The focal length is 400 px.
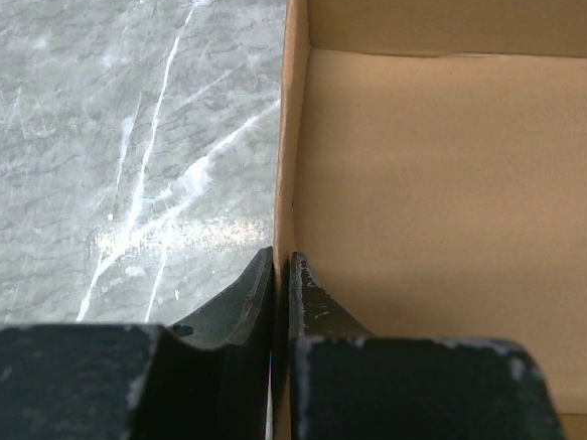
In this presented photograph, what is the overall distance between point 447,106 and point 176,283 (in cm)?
16.0

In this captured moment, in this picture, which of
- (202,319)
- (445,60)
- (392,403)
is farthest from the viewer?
(445,60)

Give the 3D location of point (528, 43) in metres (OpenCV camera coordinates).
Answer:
(0.118, -0.088, 0.192)

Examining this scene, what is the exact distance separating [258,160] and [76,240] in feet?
0.32

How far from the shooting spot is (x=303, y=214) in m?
0.19

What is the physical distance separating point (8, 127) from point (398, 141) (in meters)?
0.20

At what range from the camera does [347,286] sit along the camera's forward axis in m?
0.19

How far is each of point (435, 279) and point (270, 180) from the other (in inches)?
3.65

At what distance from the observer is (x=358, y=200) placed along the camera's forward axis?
19.1cm

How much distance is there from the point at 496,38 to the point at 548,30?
2.3 centimetres

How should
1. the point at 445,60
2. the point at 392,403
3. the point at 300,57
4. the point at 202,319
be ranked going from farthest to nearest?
the point at 445,60 → the point at 300,57 → the point at 202,319 → the point at 392,403

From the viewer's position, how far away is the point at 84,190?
0.19m

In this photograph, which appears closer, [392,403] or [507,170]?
[392,403]

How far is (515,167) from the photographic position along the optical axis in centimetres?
19.3

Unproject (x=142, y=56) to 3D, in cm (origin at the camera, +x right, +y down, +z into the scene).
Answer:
(-7.9, -8.5, 20.4)

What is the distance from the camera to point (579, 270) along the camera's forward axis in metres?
0.19

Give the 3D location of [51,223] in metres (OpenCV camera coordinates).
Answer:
(-0.117, 0.001, 0.192)

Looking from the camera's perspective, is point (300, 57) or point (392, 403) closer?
point (392, 403)

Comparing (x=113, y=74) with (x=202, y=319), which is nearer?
(x=202, y=319)

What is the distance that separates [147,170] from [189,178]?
0.071 ft

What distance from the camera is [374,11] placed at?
0.580ft

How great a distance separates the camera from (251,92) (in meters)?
0.20

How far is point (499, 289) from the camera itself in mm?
185
